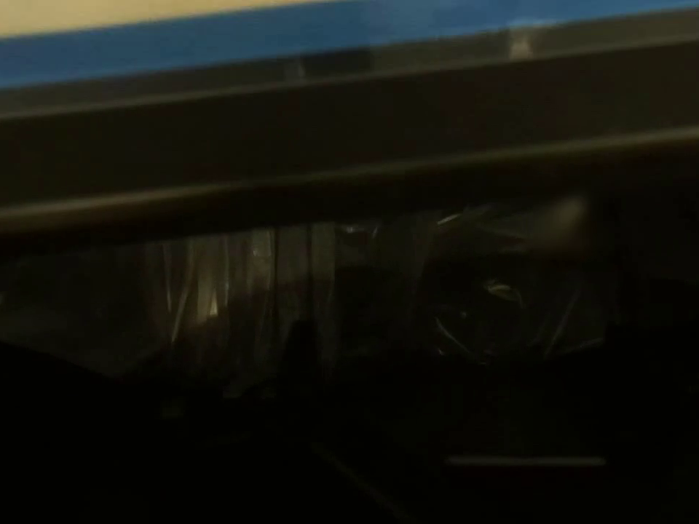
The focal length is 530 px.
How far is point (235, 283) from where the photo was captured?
429 mm

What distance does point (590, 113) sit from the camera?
0.093 metres

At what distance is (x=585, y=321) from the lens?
1.499 feet

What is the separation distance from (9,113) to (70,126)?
1.2cm

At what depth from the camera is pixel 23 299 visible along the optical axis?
0.715ft

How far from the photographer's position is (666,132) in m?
0.092

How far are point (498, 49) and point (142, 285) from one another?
10.99 inches

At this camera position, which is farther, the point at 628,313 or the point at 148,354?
the point at 628,313

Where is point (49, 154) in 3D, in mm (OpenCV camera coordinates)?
(-52, -19, 95)

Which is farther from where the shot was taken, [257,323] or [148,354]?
[257,323]

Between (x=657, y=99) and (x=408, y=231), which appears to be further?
(x=408, y=231)

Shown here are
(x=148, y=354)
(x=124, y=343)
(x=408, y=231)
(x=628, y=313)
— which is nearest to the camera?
(x=124, y=343)

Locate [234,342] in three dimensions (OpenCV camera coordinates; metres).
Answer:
(-0.093, 0.065, 0.435)

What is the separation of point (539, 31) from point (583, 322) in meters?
0.407

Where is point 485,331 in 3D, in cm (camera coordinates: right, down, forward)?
(11.9, 6.1, 46.4)

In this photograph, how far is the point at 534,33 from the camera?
0.098 m

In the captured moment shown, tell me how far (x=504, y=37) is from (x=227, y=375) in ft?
1.278

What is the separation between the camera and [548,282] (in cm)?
46.7

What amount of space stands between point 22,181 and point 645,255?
0.391 metres

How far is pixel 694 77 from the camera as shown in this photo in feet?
0.308

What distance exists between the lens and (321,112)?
9.5 cm

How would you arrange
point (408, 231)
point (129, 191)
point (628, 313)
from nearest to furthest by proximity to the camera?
1. point (129, 191)
2. point (628, 313)
3. point (408, 231)

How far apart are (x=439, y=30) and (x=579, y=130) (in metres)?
0.031
